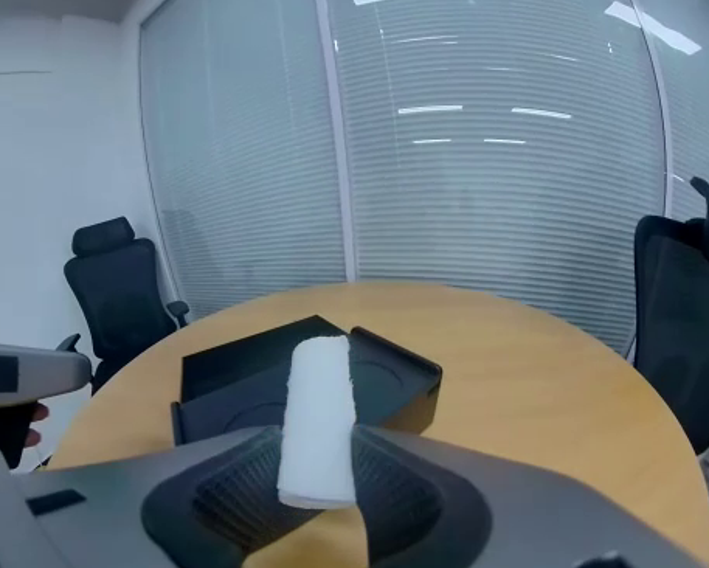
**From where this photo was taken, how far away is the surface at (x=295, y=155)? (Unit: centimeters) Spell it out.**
seventy-four centimetres

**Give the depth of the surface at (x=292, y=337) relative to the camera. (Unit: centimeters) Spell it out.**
thirty-seven centimetres

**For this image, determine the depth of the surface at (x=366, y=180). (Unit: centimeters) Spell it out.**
seventy-one centimetres

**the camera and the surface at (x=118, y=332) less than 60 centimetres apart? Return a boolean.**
false

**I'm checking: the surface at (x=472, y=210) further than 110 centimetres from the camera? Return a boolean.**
false

